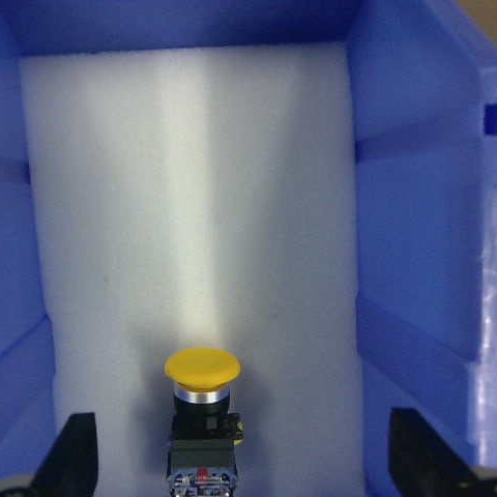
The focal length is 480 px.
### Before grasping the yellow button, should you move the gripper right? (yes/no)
no

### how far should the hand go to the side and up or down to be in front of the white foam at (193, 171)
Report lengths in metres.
left: 0.02 m, up: 0.09 m

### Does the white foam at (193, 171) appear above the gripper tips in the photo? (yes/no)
yes

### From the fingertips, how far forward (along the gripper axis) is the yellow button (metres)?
0.08 m

